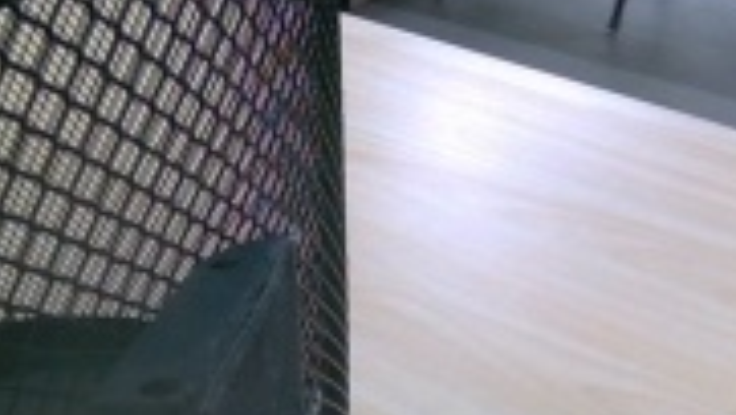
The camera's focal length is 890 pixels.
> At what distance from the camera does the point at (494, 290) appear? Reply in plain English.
The camera is separated from the point at (494, 290) by 12.9 inches.
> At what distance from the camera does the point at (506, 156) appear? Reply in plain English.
The camera is separated from the point at (506, 156) by 15.6 inches.
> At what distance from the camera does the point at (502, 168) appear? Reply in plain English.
The camera is separated from the point at (502, 168) by 15.3 inches.
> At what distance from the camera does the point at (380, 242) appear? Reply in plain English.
The camera is separated from the point at (380, 242) by 14.0 inches.
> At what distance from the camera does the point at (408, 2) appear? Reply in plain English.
The camera is separated from the point at (408, 2) by 79.4 inches.
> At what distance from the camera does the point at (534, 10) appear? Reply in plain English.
The camera is separated from the point at (534, 10) by 77.0 inches.
